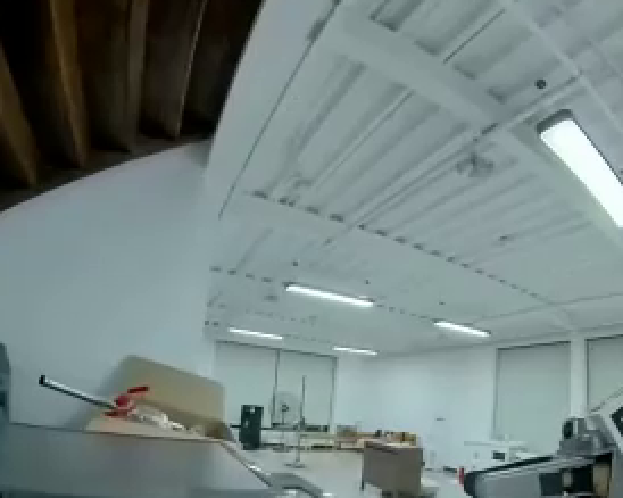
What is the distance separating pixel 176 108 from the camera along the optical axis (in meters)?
1.732

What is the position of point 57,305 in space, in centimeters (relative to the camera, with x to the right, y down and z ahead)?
(-124.3, 20.5, 143.1)

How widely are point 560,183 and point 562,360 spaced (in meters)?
4.108

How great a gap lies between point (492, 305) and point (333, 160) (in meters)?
3.288

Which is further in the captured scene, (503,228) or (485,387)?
(485,387)

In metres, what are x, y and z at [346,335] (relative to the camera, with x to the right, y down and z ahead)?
(0.589, 1.367, 5.467)

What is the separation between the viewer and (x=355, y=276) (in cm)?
410.9

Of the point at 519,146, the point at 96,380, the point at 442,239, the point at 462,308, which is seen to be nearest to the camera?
the point at 96,380

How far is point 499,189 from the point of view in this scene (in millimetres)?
2470

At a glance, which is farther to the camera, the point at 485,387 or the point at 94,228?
the point at 485,387

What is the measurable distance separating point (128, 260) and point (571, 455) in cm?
190.5

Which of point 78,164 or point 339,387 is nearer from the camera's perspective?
point 78,164

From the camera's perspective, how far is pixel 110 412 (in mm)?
902

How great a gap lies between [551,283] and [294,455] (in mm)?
4311

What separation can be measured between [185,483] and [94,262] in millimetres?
1564

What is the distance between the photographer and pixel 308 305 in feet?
15.748

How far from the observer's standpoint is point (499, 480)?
21.6cm

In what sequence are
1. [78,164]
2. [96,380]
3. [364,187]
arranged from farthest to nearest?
[364,187] → [78,164] → [96,380]

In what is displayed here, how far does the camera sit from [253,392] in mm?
5352

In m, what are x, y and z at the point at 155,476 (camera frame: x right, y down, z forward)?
(-0.225, 0.317, 0.386)

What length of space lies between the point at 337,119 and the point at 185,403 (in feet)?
5.829

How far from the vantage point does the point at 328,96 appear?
6.348ft

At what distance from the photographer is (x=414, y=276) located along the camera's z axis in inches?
153.89
